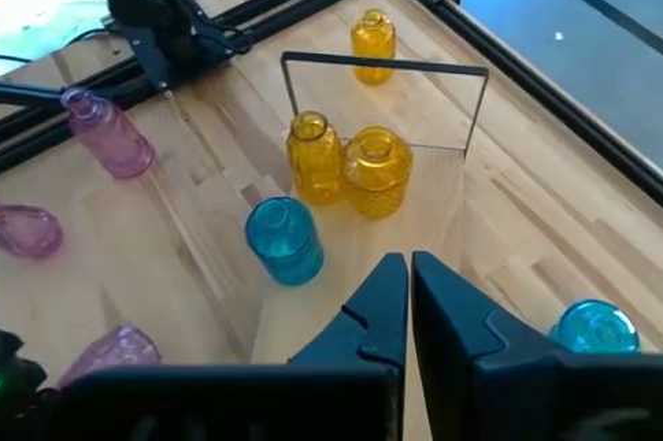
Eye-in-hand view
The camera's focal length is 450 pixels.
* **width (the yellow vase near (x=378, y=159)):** 6.5 cm.
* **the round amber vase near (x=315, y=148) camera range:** 43.1 cm.
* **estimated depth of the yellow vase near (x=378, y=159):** 42.1 cm.
